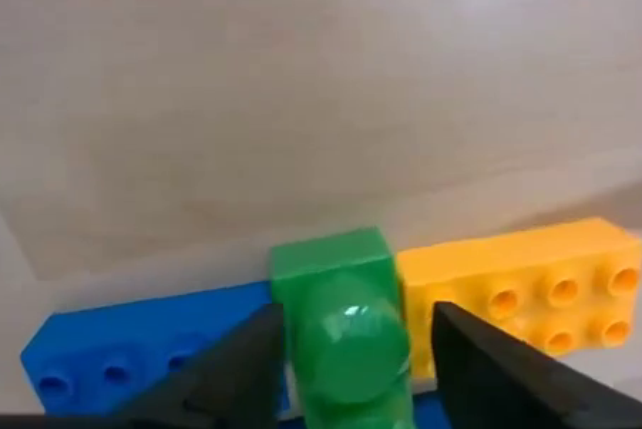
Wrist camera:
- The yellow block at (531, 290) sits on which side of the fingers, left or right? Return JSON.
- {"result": "right"}
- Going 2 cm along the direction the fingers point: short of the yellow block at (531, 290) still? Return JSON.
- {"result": false}
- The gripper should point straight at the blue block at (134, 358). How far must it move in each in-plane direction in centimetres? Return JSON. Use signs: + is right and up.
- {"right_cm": -5.4, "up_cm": -0.7}
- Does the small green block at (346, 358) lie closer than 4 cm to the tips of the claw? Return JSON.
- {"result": true}
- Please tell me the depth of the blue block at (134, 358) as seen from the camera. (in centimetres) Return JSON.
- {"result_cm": 10.9}
